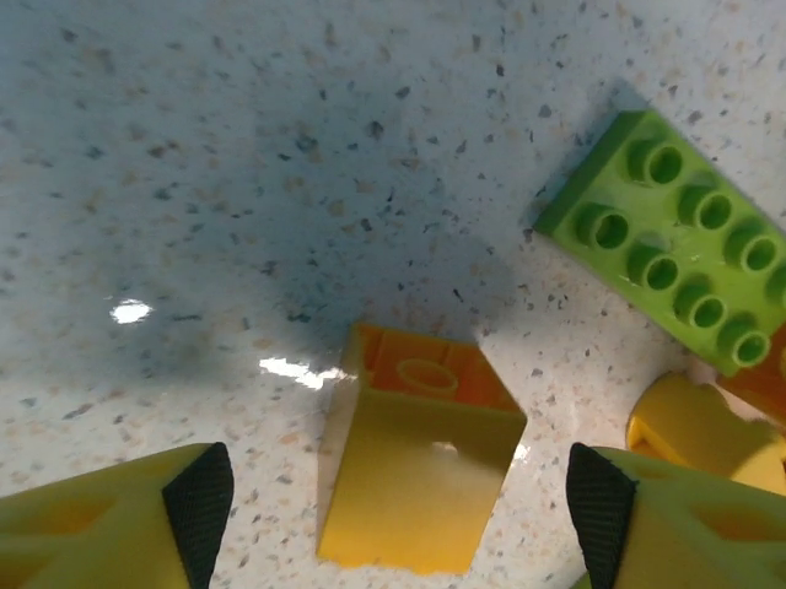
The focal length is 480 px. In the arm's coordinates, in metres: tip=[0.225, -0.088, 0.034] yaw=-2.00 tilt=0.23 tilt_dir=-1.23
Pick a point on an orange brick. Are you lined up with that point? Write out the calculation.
Orange brick: at (418, 460)
Where the gripper would land: (399, 469)
Offset right in the picture ≈ 0.002 m
Offset up in the picture ≈ 0.007 m
Picture right, in the arm's axes = (cos(yaw), sin(yaw)) = (cos(-2.00), sin(-2.00)) = (-0.416, -0.909)
Picture up, in the arm's axes = (-sin(yaw), cos(yaw)) = (0.909, -0.416)
Move = offset right × picture right + offset up × picture up = 0.002 × (-0.416, -0.909) + 0.007 × (0.909, -0.416) = (0.006, -0.005) m
Goal = tip + move = (0.225, -0.088) + (0.006, -0.005) = (0.231, -0.093) m
Distance to move = √(0.006² + (-0.005)²) = 0.008 m
Lined up (within 0.02 m)? 0.008 < 0.02, so yes
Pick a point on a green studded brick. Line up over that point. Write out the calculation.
Green studded brick: at (669, 252)
Where the gripper would land: (399, 469)
Offset right in the picture ≈ 0.062 m
Offset up in the picture ≈ 0.038 m
Picture right, in the arm's axes = (cos(yaw), sin(yaw)) = (cos(-2.00), sin(-2.00)) = (-0.416, -0.909)
Picture up, in the arm's axes = (-sin(yaw), cos(yaw)) = (0.909, -0.416)
Move = offset right × picture right + offset up × picture up = 0.062 × (-0.416, -0.909) + 0.038 × (0.909, -0.416) = (0.009, -0.072) m
Goal = tip + move = (0.225, -0.088) + (0.009, -0.072) = (0.234, -0.160) m
Distance to move = √(0.009² + (-0.072)²) = 0.073 m
Lined up before moving (within 0.02 m)? 0.073 ≥ 0.02, so no
